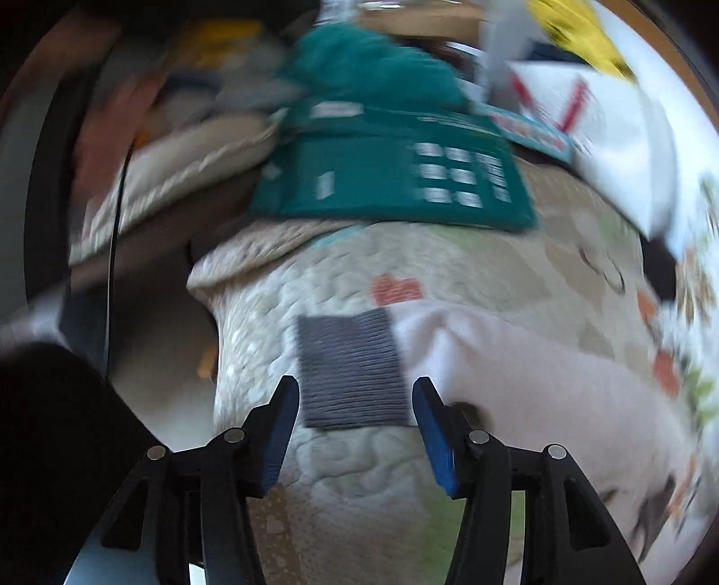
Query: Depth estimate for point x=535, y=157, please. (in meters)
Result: 0.343 meters.
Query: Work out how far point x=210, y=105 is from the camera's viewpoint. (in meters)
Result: 0.210 meters.
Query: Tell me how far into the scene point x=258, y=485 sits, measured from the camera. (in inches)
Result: 2.4 inches.
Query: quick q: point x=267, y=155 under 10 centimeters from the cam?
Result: No.
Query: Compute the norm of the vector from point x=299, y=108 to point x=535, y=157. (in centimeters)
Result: 38.2 centimeters.
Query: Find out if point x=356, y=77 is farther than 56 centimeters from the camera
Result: No.
